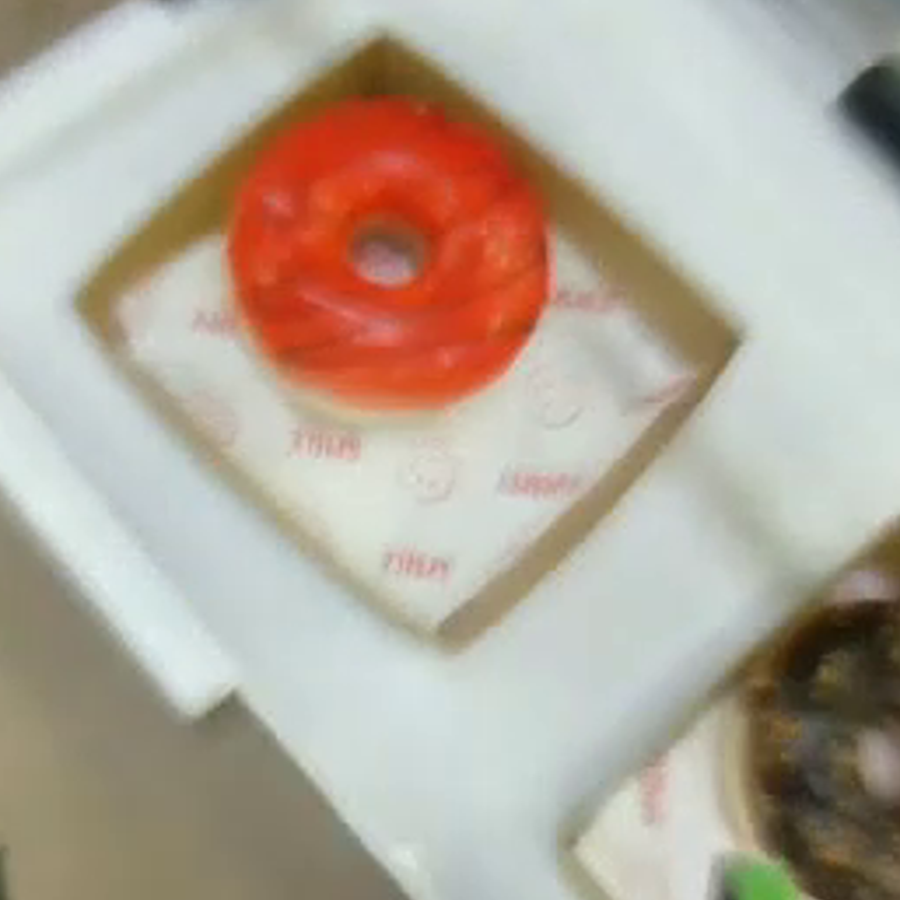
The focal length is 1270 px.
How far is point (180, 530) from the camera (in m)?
0.345
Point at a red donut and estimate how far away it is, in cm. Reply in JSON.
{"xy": [390, 232], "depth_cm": 34.5}
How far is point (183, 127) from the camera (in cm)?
36.5
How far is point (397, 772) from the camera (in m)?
0.336
